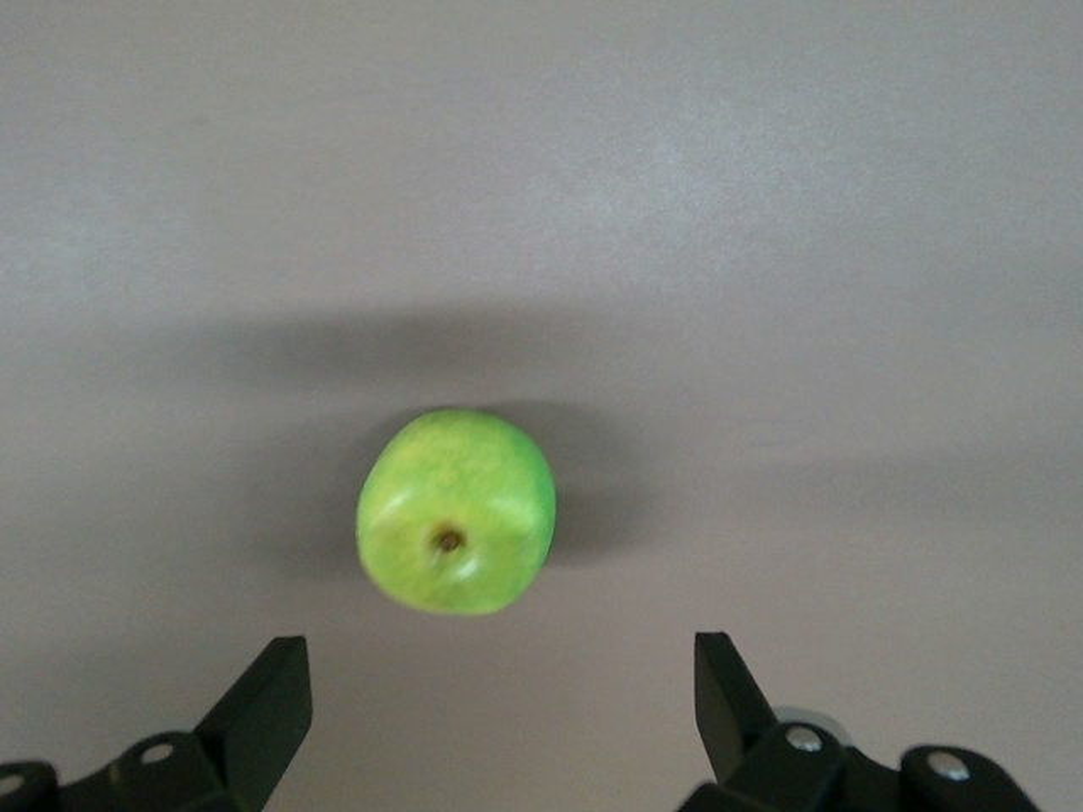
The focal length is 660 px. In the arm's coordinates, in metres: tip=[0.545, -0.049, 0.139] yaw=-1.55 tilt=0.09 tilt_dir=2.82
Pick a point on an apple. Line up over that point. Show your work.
Apple: pixel (454, 511)
Going straight down, the gripper lands at: (521, 520)
Error right in the picture ≈ -0.025 m
Error up in the picture ≈ 0.006 m
Picture right, in the arm's axes = (cos(yaw), sin(yaw)) = (cos(-1.55), sin(-1.55)) = (0.021, -1.000)
Picture up, in the arm's axes = (-sin(yaw), cos(yaw)) = (1.000, 0.021)
Move = error right × picture right + error up × picture up = -0.025 × (0.021, -1.000) + 0.006 × (1.000, 0.021) = (0.005, 0.025) m
Target = tip + move = (0.545, -0.049) + (0.005, 0.025) = (0.550, -0.024) m
Distance to move = √(0.005² + 0.025²) = 0.025 m
Lined up before the move (within 0.02 m)? 0.025 ≥ 0.02, so no
